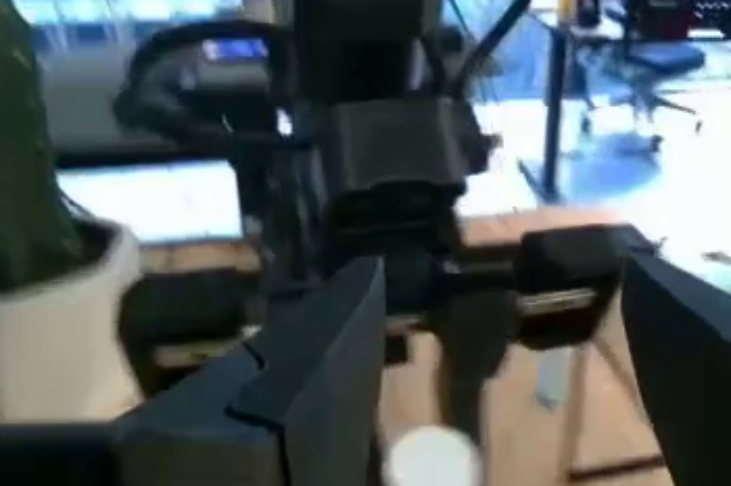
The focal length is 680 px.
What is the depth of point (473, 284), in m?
0.259
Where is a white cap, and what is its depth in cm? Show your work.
Position in the image: (433, 470)
Edge pixels: (385, 473), (479, 473)
Size in pixels = 479 − 385 = 94 px
Physical size ≈ 2.6 cm
Distance = focal length × physical size / size in pixels = 680 × 2.6 / 94 = 18.8 cm
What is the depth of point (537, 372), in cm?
60.8
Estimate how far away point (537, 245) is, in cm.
26.7
